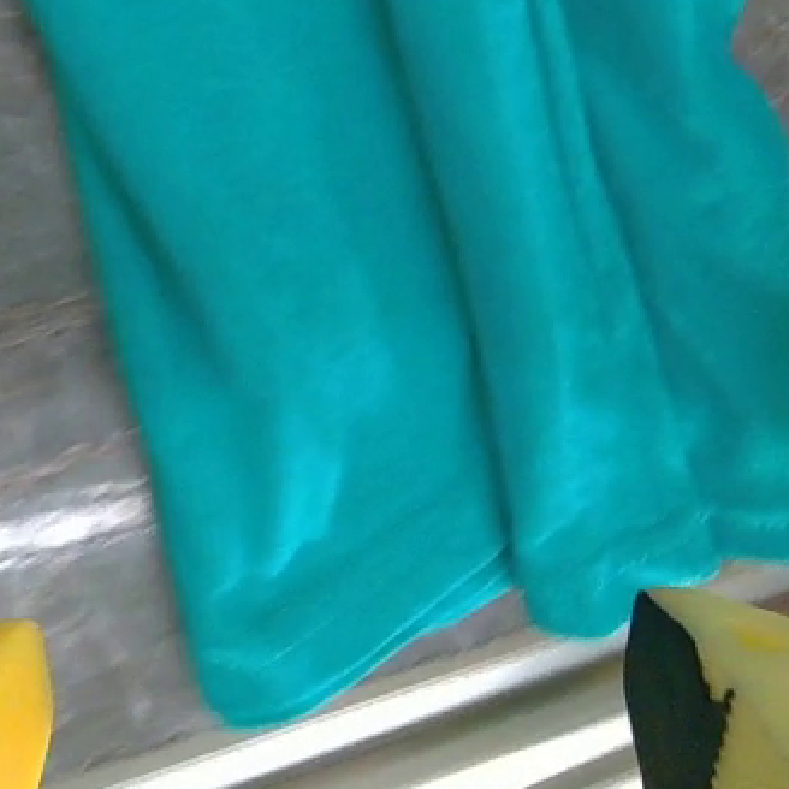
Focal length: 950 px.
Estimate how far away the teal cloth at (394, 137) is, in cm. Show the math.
Physical span ≈ 12.7 cm
Edges: (87, 218), (729, 49)
Span in the image = sqrt((729 - 87)^2 + (218 - 49)^2) = 664 px
Distance from the camera = focal length * physical span / span in the image = 950 * 12.7 / 664 = 18.2 cm
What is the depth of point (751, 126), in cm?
18.7
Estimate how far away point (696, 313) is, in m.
0.191
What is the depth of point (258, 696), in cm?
17.3
